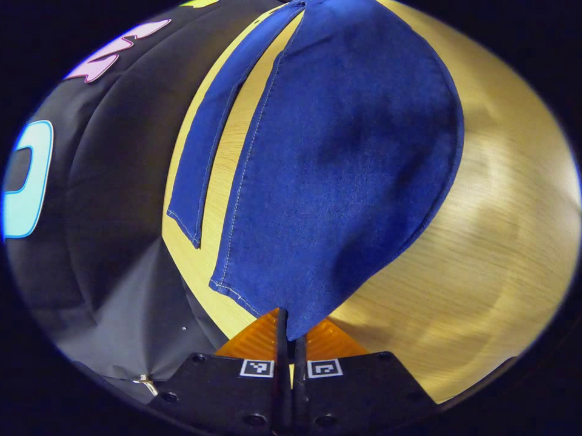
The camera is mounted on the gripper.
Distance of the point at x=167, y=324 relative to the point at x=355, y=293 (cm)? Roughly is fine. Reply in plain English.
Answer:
About 47 centimetres.
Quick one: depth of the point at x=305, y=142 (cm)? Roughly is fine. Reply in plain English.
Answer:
13 centimetres or so.
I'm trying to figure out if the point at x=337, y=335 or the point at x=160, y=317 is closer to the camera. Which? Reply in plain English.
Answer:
Should be the point at x=337, y=335.
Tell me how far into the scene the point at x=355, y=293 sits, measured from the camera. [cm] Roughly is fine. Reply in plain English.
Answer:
Depth: 11 centimetres.
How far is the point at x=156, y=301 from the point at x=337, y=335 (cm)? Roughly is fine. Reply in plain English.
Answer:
approx 47 centimetres
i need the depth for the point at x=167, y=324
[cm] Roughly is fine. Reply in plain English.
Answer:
The point at x=167, y=324 sits about 33 centimetres away.
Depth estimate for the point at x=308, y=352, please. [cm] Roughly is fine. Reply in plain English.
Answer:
That's 7 centimetres.
